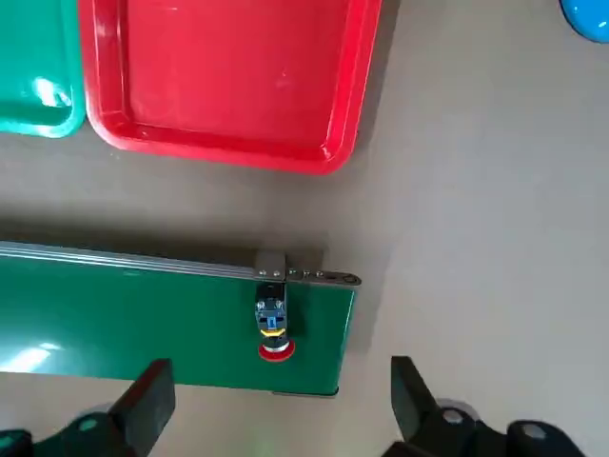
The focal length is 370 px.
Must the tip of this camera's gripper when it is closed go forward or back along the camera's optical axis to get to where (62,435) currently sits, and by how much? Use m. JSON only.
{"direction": "back", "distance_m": 0.063}

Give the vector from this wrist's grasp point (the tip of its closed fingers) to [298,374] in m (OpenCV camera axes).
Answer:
(0.000, 0.116, 0.278)

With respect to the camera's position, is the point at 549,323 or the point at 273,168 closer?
the point at 273,168

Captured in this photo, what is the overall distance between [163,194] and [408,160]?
0.916 ft

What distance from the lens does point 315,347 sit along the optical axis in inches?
16.53

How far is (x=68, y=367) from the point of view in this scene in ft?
1.36

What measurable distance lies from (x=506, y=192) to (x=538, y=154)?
2.05 inches

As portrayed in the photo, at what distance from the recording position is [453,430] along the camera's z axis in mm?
89

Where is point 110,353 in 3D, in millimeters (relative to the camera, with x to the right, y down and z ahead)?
(-220, 139, 412)

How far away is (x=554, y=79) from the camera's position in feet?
1.26

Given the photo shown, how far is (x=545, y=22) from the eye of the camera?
1.190 ft

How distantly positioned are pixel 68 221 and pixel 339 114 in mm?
331

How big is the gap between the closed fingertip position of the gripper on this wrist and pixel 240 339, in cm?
27.4

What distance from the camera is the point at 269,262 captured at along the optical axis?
417mm

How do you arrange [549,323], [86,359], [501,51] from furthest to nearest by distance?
[549,323] → [86,359] → [501,51]

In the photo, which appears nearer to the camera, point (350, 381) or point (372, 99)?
point (372, 99)

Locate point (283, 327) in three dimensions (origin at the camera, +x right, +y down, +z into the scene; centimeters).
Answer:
(-2.3, 9.7, 36.7)

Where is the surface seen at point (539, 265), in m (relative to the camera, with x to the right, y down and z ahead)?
(0.298, 0.045, 0.466)

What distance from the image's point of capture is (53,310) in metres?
0.39

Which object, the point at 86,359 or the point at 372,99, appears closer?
the point at 372,99

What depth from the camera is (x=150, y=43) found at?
0.36 metres

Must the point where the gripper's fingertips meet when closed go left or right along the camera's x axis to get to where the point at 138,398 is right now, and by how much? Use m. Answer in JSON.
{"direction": "left", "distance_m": 0.042}

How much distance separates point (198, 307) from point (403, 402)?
0.32 metres

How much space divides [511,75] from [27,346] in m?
0.60

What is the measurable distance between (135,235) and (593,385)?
2.223 feet

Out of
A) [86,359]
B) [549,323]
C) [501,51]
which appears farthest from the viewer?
[549,323]

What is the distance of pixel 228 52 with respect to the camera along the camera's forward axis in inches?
14.24
